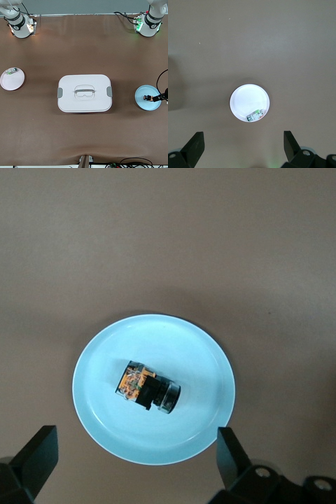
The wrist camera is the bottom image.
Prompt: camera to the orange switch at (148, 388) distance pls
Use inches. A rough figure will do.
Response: About 12 inches from the camera.

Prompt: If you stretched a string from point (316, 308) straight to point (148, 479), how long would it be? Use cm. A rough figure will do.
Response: Looks like 30 centimetres.

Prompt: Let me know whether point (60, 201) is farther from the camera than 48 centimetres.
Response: no

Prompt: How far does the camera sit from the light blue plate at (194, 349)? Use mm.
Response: Its depth is about 309 millimetres.

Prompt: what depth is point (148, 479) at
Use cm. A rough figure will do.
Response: Somewhere near 36 centimetres.

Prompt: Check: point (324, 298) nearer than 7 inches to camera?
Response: no

